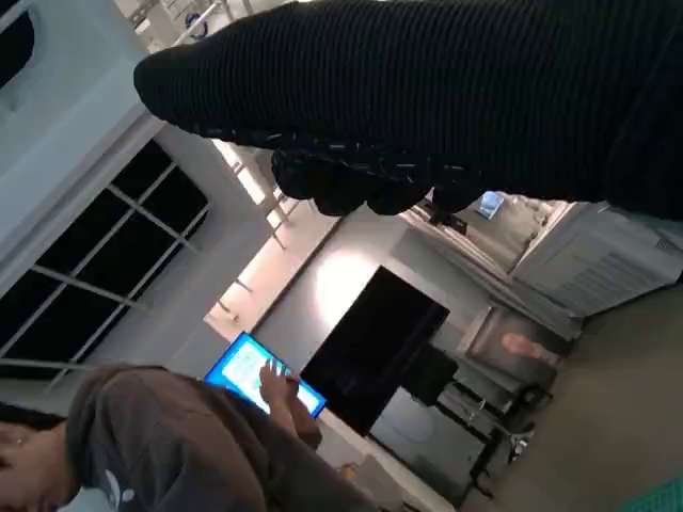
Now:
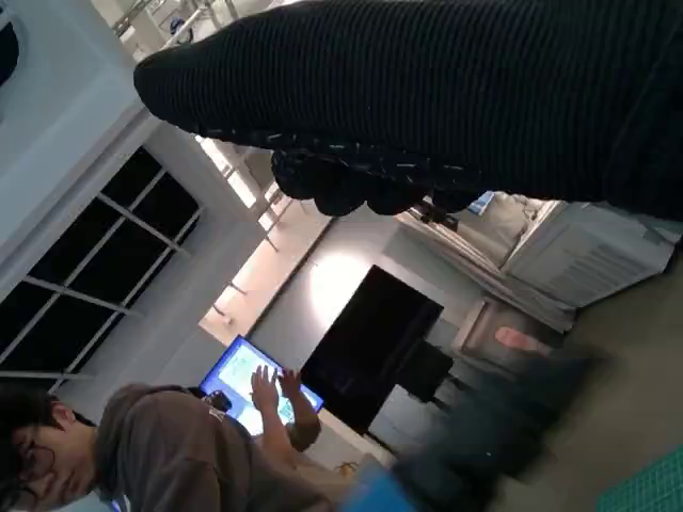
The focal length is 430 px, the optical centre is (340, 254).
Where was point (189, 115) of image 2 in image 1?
on the gripper
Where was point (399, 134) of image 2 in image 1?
on the gripper
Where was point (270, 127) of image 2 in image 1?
on the gripper
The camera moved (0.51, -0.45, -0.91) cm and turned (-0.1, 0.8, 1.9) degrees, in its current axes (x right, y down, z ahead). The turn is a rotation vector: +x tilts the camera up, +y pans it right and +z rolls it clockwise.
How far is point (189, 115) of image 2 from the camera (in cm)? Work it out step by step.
Same point in image 1: it moves with the camera, so can't triangulate
Depth by eye ≈ 7.9 cm
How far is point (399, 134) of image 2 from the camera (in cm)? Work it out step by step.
Same point in image 1: it moves with the camera, so can't triangulate
Depth by eye ≈ 6.5 cm
